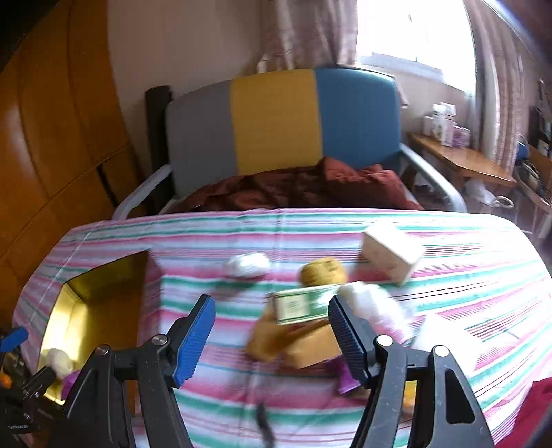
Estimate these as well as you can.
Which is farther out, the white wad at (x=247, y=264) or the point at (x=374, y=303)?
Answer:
The white wad
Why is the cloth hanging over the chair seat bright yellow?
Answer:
It isn't yellow; the cloth on the chair is dark reddish-brown.
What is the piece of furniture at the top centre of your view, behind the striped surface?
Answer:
A chair with a multicoloured back
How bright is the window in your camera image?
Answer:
The window at the upper right is so bright that it looks washed out to white.
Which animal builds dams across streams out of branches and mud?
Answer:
A beaver
